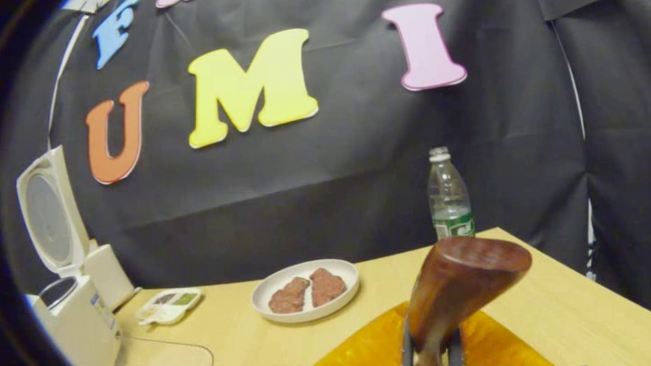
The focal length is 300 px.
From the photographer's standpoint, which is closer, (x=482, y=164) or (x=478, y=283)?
(x=478, y=283)

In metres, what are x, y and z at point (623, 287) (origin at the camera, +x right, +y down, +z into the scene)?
(0.827, 0.366, 0.440)

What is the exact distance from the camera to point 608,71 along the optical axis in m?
0.398

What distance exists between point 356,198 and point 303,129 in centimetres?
22.6

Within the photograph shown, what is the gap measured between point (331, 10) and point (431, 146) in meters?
0.514

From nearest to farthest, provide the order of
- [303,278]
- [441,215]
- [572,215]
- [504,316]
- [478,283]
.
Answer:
[478,283] < [504,316] < [441,215] < [303,278] < [572,215]

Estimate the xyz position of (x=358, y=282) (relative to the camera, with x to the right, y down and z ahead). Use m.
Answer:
(0.046, 0.181, 0.442)

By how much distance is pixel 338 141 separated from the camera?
67.4 centimetres

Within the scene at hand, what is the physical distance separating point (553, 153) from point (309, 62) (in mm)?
716

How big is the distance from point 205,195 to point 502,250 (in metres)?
0.774

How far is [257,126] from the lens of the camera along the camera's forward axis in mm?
703

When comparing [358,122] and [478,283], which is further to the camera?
[358,122]

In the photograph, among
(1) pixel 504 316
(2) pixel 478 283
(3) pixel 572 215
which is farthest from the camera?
(3) pixel 572 215

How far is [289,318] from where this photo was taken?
1.262 ft

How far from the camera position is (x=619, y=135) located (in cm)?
42.2

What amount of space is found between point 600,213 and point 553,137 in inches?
12.05

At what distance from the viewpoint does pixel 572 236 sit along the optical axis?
2.031ft

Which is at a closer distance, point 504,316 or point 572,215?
point 504,316

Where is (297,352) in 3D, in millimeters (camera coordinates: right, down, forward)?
(-56, 238, 310)

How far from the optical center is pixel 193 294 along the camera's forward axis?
0.538 m

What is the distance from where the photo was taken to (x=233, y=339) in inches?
14.43

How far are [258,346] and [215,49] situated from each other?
0.805 metres

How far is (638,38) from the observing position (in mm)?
261
